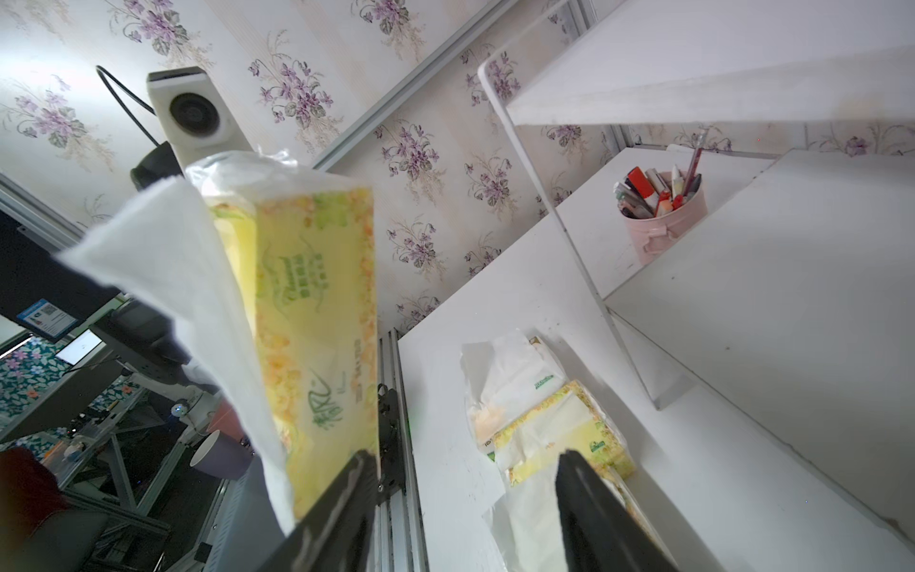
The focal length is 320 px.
| left-right and up-down from the tool axis to the yellow tissue pack near (293,217) (cm; positive means right and up) | (-4, 6) |
| the yellow tissue pack near (293,217) depth estimate (cm) | 8 |
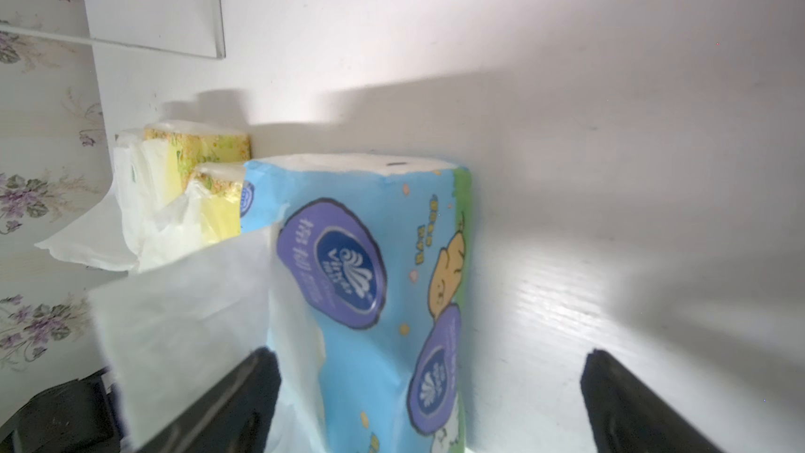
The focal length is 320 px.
| the blue pack depth estimate (cm) | 10 |
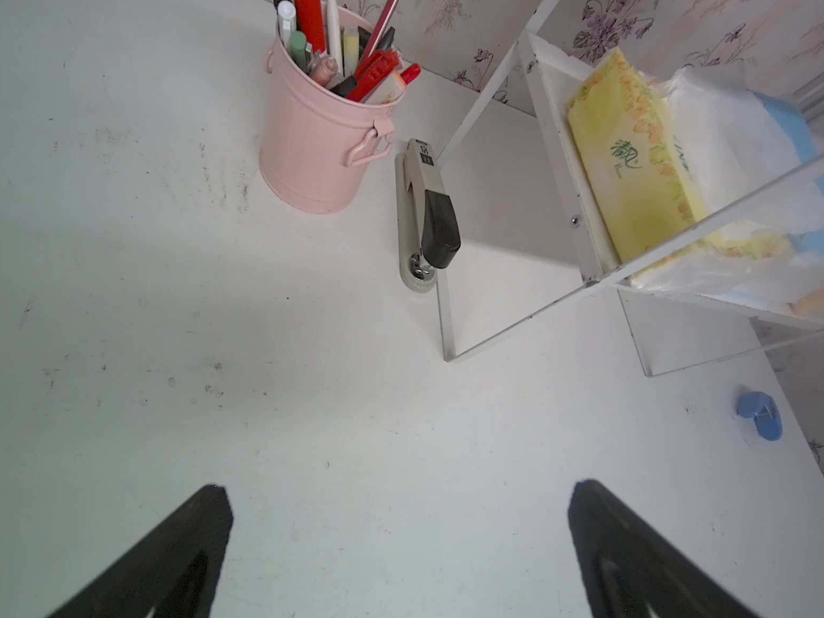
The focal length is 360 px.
| the stapler depth estimate (cm) | 31 |
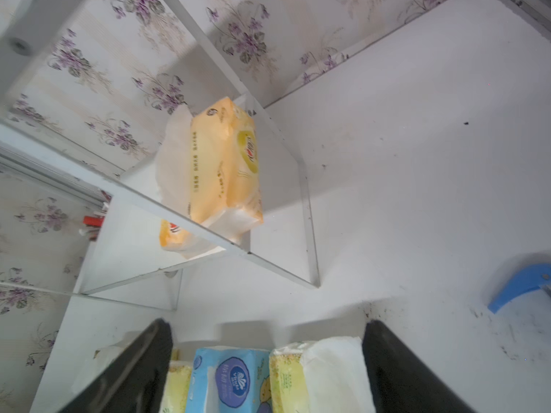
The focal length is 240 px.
| the yellow tissue pack near (224,208) depth estimate (cm) | 18 |
